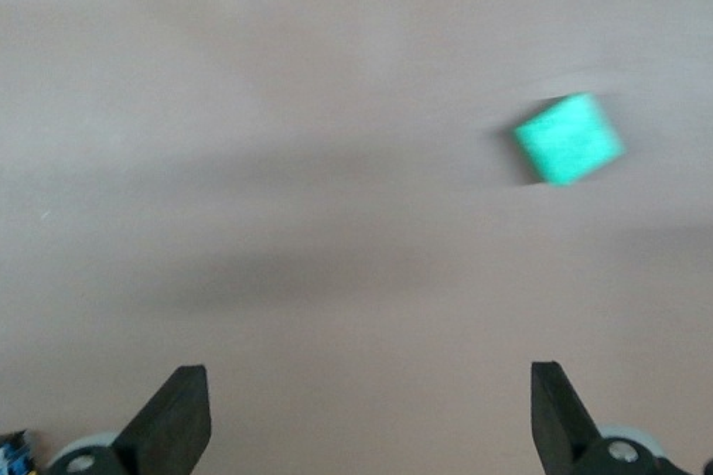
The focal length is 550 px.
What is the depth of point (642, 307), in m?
0.428
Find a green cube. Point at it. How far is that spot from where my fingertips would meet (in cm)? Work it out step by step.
Where the fingertips would meet: pixel (370, 371), depth ≈ 16.4 cm
Green cube: pixel (567, 140), depth ≈ 36.8 cm
Ahead = object depth − fingertip depth = 36.8 − 16.4 = 20.4 cm
Right of the fingertips ≈ 11.9 cm
Down from the fingertips ≈ -8.1 cm
Total distance = √(ahead² + right² + down²) = √(20.4² + 11.9² + (-8.1)²) = 25.0 cm
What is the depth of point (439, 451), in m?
0.445
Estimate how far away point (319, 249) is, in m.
0.436
